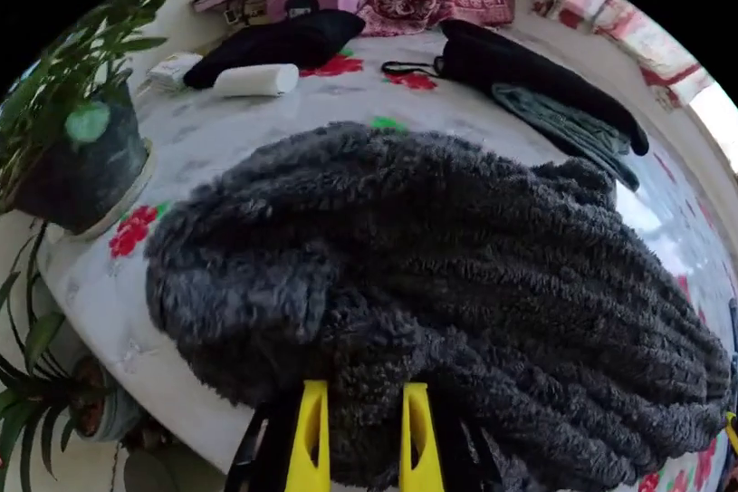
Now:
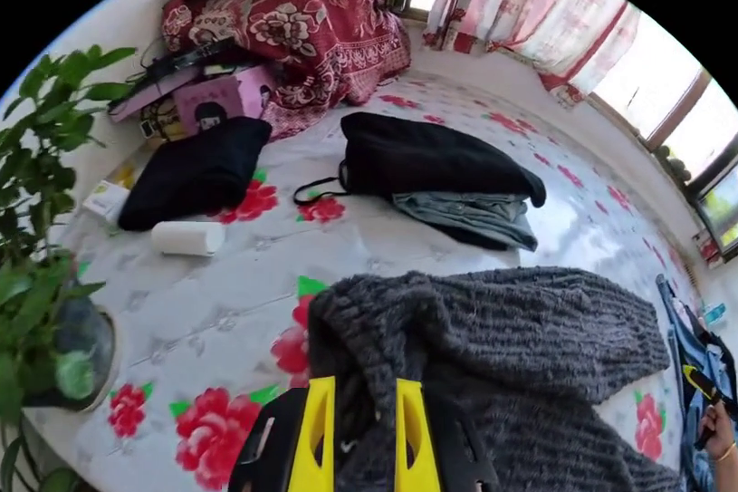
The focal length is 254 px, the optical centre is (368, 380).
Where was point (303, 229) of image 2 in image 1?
[389, 88]
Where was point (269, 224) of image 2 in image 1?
[351, 80]
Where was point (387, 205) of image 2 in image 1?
[484, 96]
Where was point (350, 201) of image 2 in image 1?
[444, 82]
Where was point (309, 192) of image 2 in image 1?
[399, 67]
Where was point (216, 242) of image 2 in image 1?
[288, 84]
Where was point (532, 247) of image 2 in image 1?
[633, 187]
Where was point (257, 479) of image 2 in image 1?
on the gripper
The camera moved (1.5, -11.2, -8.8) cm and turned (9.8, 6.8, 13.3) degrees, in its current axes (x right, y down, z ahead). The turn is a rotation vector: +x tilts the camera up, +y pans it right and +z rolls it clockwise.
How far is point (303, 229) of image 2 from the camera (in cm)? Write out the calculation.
Match in image 1: (389, 88)
Lens distortion: too large to triangulate
Depth ≈ 34.9 cm
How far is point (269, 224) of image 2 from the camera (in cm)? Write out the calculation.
Match in image 1: (351, 80)
Lens distortion: too large to triangulate
Depth ≈ 34.5 cm
